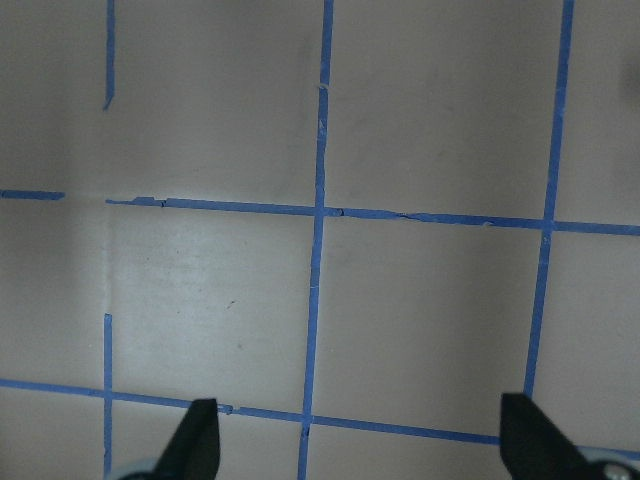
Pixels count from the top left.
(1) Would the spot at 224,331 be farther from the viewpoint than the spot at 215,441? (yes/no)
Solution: Yes
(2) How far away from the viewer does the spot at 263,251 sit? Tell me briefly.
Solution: 21 inches from the camera.
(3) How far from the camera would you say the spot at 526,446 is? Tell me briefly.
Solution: Its depth is about 5 inches.
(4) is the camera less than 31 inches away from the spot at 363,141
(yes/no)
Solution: Yes
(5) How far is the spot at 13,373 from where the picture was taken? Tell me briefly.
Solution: Roughly 23 inches.
